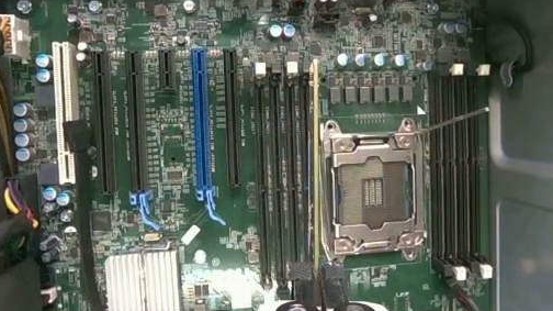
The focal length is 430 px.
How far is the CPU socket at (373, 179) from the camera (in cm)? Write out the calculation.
Real size: about 8.3 cm
Edge pixels: (373, 133), (374, 252)
Size in the image = sqrt((374 - 373)^2 + (252 - 133)^2) = 119 px
Depth = focal length * real size / size in the image = 430 * 8.3 / 119 = 30.0 cm
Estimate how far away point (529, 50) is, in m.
0.28
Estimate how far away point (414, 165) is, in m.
0.31
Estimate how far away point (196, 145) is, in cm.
27.9
